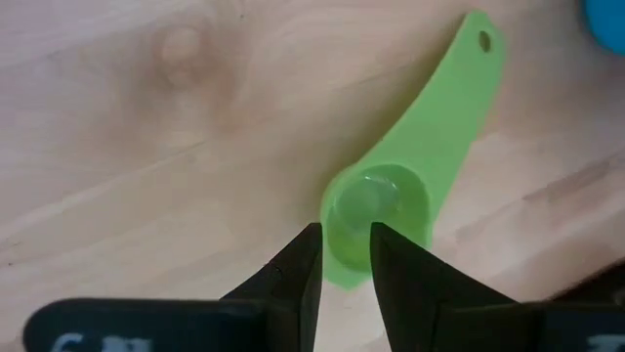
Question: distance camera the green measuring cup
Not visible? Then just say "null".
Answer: From the lens, the green measuring cup is about 15.3 cm away.

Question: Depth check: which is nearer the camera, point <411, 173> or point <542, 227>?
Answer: Of point <411, 173> and point <542, 227>, nearest the camera position is point <411, 173>.

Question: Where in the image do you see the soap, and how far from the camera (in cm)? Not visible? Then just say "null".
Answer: null

